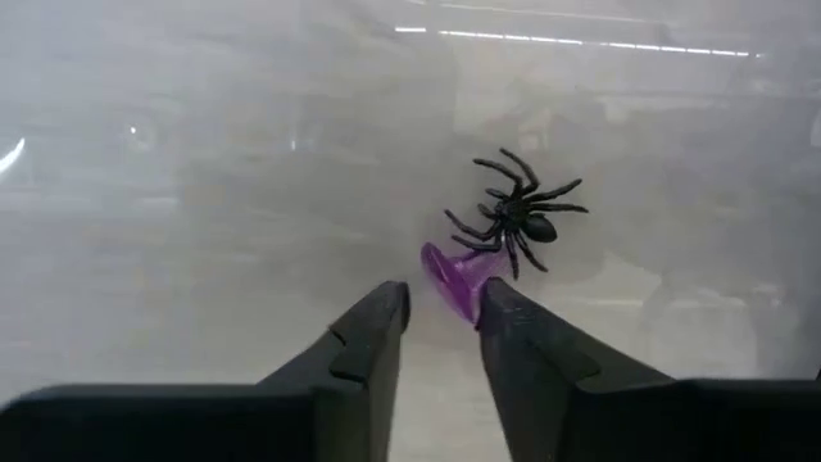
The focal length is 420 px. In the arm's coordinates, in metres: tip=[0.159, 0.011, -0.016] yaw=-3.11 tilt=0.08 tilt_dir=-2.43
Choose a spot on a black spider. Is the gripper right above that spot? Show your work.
Black spider: at (516, 214)
Spot straight below the gripper: (449, 300)
Gap right in the image ≈ 0.014 m
Gap up in the image ≈ 0.025 m
Image right, in the arm's axes = (cos(yaw), sin(yaw)) = (cos(-3.11), sin(-3.11)) = (-1.000, -0.032)
Image up, in the arm's axes = (-sin(yaw), cos(yaw)) = (0.032, -1.000)
Move = gap right × image right + gap up × image up = 0.014 × (-1.000, -0.032) + 0.025 × (0.032, -1.000) = (-0.013, -0.025) m
Goal = tip + move = (0.159, 0.011) + (-0.013, -0.025) = (0.146, -0.014) m
Distance to move = √((-0.013)² + (-0.025)²) = 0.028 m
Lined up (within 0.02 m)? 0.028 ≥ 0.02, so no
